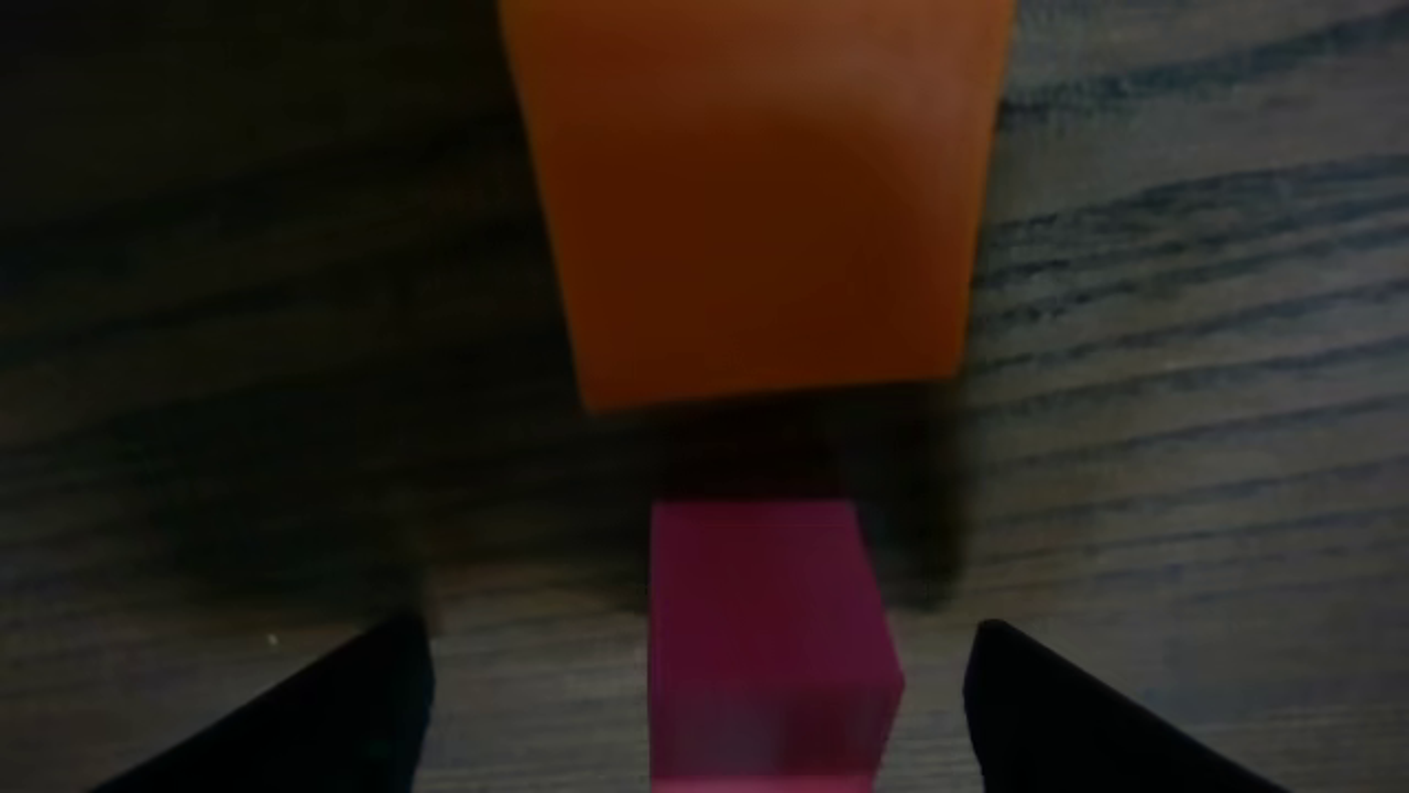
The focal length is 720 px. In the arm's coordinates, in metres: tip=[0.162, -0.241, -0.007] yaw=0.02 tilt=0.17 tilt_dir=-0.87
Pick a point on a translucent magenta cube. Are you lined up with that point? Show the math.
Translucent magenta cube: at (769, 628)
Spot straight below the gripper: (688, 612)
Error right in the image ~ 0.008 m
Error up in the image ~ 0.022 m (measured parallel to the ground, though from here the point appears below the landing spot)
Image right, in the arm's axes = (cos(yaw), sin(yaw)) = (cos(0.02), sin(0.02)) = (1.000, 0.020)
Image up, in the arm's axes = (-sin(yaw), cos(yaw)) = (-0.020, 1.000)
Move = error right * image right + error up * image up = 0.008 * (1.000, 0.020) + 0.022 * (-0.020, 1.000) = (0.008, 0.022) m
Goal = tip + move = (0.162, -0.241) + (0.008, 0.022) = (0.170, -0.219) m
Length of the move = sqrt(0.008**2 + 0.022**2) = 0.023 m
Lined up (within 0.02 m)? 0.023 >= 0.02, so no
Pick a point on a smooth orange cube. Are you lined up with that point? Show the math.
Smooth orange cube: at (760, 199)
Spot straight below the gripper: (688, 612)
Error right in the image ~ 0.005 m
Error up in the image ~ 0.070 m
Image right, in the arm's axes = (cos(yaw), sin(yaw)) = (cos(0.02), sin(0.02)) = (1.000, 0.020)
Image up, in the arm's axes = (-sin(yaw), cos(yaw)) = (-0.020, 1.000)
Move = error right * image right + error up * image up = 0.005 * (1.000, 0.020) + 0.070 * (-0.020, 1.000) = (0.004, 0.070) m
Goal = tip + move = (0.162, -0.241) + (0.004, 0.070) = (0.166, -0.171) m
Length of the move = sqrt(0.004**2 + 0.070**2) = 0.070 m
Lined up (within 0.02 m)? 0.070 >= 0.02, so no
